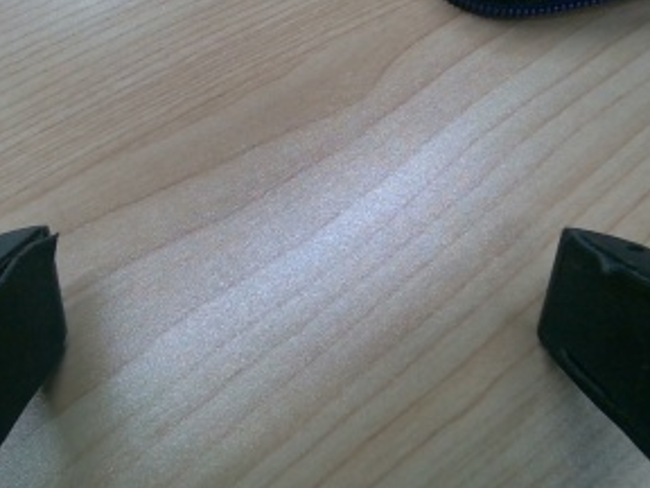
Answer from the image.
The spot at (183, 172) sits 0.11 m from the camera.
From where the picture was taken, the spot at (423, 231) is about 0.11 m away.
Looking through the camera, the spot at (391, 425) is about 0.09 m away.
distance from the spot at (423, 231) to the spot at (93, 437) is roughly 0.08 m
